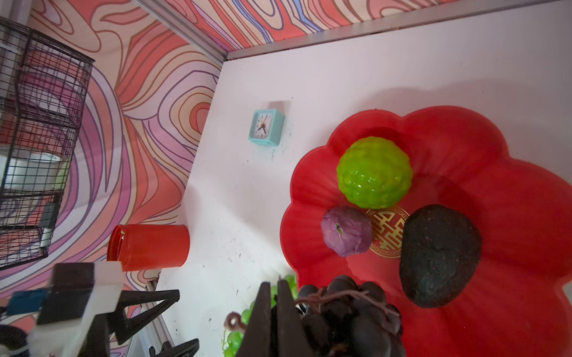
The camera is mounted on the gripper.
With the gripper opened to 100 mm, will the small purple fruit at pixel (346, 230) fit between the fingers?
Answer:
Yep.
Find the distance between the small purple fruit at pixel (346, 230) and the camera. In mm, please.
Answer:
228 mm.
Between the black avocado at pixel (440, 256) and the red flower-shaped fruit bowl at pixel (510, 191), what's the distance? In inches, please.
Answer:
3.0 in.
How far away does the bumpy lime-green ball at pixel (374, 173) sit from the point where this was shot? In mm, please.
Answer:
206 mm.
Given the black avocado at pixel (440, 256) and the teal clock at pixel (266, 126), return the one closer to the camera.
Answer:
The black avocado.
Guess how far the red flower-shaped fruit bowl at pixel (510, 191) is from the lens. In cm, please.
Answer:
16.7 cm.
